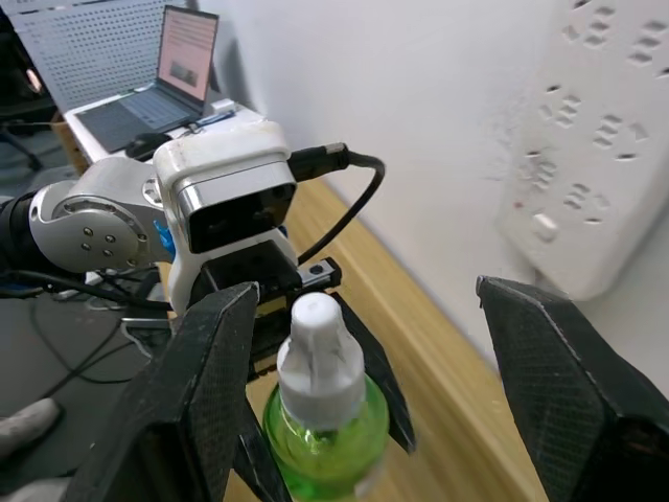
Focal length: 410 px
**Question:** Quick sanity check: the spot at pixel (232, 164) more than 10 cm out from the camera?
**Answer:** yes

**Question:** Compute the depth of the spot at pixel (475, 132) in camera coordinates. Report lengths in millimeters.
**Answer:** About 317 mm.

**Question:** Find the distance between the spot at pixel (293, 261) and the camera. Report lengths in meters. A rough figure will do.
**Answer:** Estimated at 0.19 m.

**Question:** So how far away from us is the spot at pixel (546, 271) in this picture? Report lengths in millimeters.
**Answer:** I'd estimate 252 mm.

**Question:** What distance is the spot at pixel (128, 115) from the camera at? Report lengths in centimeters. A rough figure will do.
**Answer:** The camera is 88 cm from the spot at pixel (128, 115).

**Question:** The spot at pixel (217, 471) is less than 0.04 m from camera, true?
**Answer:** no

